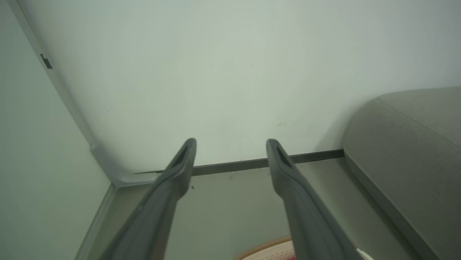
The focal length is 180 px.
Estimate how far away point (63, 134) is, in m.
0.447
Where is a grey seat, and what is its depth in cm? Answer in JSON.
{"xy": [402, 143], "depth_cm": 43.9}
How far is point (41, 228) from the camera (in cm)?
35.4
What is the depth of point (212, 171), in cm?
72.6
